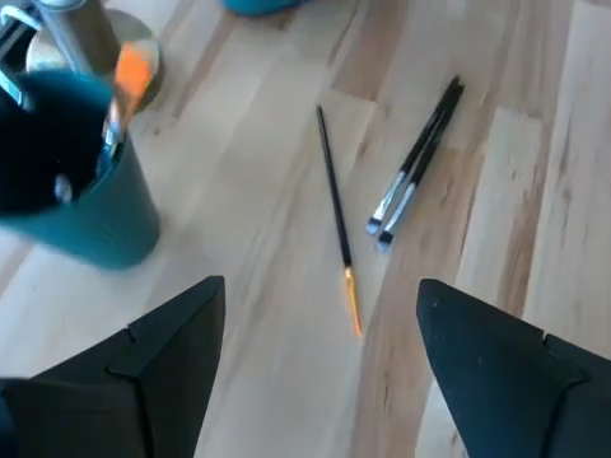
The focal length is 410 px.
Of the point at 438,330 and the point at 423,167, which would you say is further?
the point at 423,167

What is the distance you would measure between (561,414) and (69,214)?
0.577 ft

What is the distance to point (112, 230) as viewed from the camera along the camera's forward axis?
0.672 ft

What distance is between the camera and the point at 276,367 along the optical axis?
0.24 m

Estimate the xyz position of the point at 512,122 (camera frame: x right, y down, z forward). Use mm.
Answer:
(157, -81, 319)

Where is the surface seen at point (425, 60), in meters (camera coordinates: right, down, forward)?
(0.098, -0.137, 0.340)

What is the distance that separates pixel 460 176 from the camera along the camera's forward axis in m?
0.30

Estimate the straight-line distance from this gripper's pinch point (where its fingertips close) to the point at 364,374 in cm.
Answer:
15.2

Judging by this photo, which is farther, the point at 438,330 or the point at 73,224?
the point at 73,224

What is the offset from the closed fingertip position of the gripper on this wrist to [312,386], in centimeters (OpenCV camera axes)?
(-0.1, 7.2, 13.0)

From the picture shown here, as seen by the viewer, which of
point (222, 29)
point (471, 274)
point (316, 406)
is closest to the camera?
point (316, 406)

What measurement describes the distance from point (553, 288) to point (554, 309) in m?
0.01

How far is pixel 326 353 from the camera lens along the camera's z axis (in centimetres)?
24.7

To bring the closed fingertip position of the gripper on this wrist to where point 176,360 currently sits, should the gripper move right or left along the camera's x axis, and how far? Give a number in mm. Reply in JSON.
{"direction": "left", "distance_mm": 27}

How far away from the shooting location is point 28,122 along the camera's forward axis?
0.20 m

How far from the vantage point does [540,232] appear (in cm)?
28.4

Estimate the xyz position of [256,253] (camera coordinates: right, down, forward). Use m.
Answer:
(-0.032, 0.016, 0.269)

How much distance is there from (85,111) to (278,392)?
185 mm

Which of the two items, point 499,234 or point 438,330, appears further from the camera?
point 499,234

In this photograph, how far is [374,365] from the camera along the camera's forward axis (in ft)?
0.81

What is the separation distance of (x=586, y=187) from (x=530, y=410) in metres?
0.29

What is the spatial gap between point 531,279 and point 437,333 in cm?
21.0

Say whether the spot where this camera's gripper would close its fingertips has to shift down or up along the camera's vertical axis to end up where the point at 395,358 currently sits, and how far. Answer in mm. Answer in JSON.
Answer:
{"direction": "down", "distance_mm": 57}

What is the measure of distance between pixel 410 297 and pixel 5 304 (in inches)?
10.06

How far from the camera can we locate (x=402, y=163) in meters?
0.30

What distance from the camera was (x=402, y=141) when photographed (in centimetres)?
30.8

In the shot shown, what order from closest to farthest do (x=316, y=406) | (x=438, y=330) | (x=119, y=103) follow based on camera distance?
1. (x=438, y=330)
2. (x=119, y=103)
3. (x=316, y=406)
